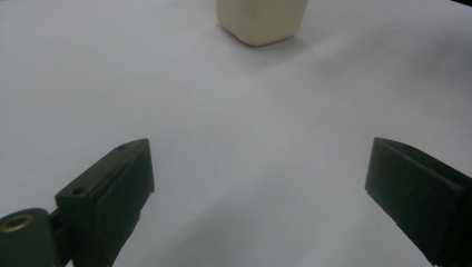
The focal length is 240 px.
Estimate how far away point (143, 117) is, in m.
0.186
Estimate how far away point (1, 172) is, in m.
0.146
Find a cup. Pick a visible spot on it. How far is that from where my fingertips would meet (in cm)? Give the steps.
Where the fingertips would meet: pixel (256, 149), depth ≈ 11.4 cm
Cup: pixel (262, 19), depth ≈ 23.5 cm
Ahead = object depth - fingertip depth = 23.5 - 11.4 = 12.1 cm
Right of the fingertips ≈ 1.6 cm
Down from the fingertips ≈ -11.9 cm
Straight-line distance = √(ahead² + right² + down²) = √(12.1² + 1.6² + (-11.9)²) = 17.0 cm
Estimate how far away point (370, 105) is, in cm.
22.0
